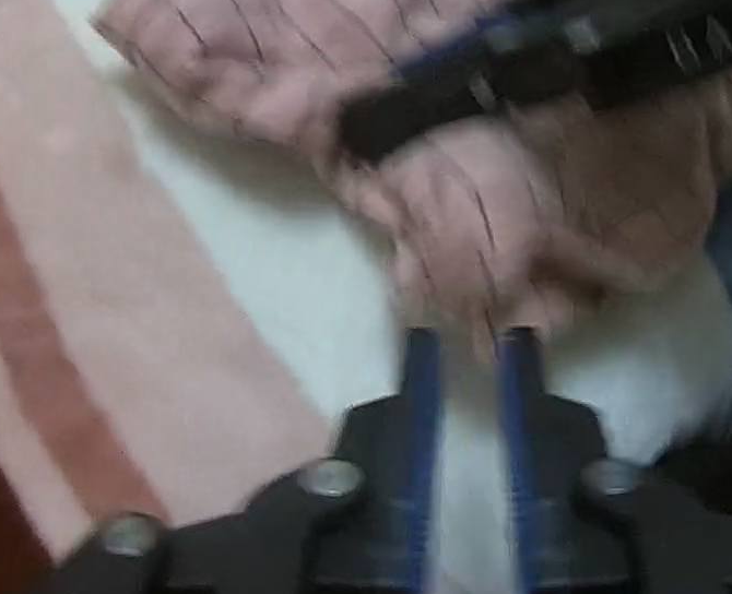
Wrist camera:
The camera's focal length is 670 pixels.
Q1. depth of the spot at column 601, row 553
(Unit: centimeters) Reply in plain English.
A1. The spot at column 601, row 553 lies at roughly 7.6 cm from the camera.

Q2. How far into the scene is the spot at column 532, row 107, counting from the camera? (Unit: centimeters) Reply in plain English.
A2. Along the camera's viewing axis, the spot at column 532, row 107 is 15.1 cm out.

Q3. How much extra depth does the spot at column 365, row 214 have over the spot at column 520, row 95? (Unit: centimeters) Reply in plain English.
A3. The spot at column 365, row 214 is more remote from the camera than the spot at column 520, row 95 by 3.5 cm.

Q4. Looking at this photo, what's the depth of the spot at column 226, row 165? (Unit: centimeters) Reply in plain English.
A4. The image puts the spot at column 226, row 165 at a depth of 19.3 cm.

Q5. the depth at the spot at column 475, row 44? (Unit: centimeters) Reply in plain English.
A5. The camera sees the spot at column 475, row 44 at a depth of 15.7 cm.

Q6. i need the depth for the spot at column 295, row 417
(Unit: centimeters) Reply in plain English.
A6. From where the picture was taken, the spot at column 295, row 417 is about 15.9 cm away.

